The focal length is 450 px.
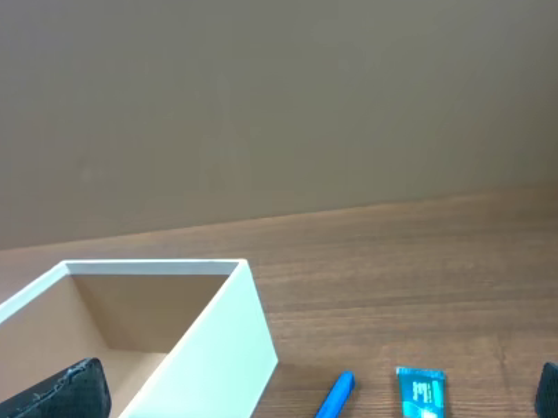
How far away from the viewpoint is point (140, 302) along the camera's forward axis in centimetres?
39.9

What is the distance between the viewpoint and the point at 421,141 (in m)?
0.564

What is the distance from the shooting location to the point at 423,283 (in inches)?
16.71

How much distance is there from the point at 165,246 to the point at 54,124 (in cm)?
22.6

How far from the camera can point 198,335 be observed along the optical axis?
27.3cm

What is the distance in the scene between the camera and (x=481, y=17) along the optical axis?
0.484 metres

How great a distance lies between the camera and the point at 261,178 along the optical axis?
635 mm

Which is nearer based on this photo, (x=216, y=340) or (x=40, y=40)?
(x=216, y=340)

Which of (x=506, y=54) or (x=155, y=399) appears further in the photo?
(x=506, y=54)

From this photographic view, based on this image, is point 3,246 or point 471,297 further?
point 3,246

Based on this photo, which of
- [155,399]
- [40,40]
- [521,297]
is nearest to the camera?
[155,399]

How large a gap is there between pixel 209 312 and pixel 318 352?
12.9cm

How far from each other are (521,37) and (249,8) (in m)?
0.317

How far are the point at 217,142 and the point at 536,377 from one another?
0.472m

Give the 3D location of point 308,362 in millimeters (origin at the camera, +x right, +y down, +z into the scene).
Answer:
(25, 127, 367)

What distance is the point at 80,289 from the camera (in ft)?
1.368

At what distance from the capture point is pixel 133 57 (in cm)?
59.4

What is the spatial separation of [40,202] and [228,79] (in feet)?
1.211

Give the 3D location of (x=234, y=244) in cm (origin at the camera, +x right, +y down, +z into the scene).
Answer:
(-5.7, 4.8, 60.2)

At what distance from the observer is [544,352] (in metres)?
0.311

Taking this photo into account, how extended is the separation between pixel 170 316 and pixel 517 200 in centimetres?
42.6

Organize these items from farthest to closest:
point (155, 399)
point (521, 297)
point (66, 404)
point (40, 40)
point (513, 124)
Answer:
point (40, 40) → point (513, 124) → point (521, 297) → point (155, 399) → point (66, 404)

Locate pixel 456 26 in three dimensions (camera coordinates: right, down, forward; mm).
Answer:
(204, -209, 495)
